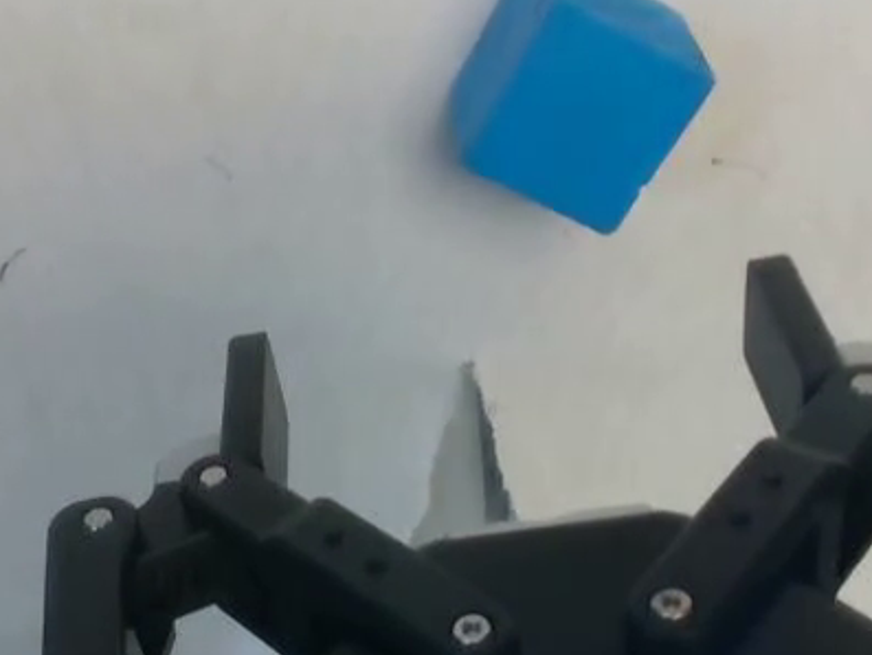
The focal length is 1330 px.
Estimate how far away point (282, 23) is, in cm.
38.5
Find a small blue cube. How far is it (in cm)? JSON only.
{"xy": [585, 80], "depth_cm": 34.3}
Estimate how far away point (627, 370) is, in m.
0.458
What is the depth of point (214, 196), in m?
0.419
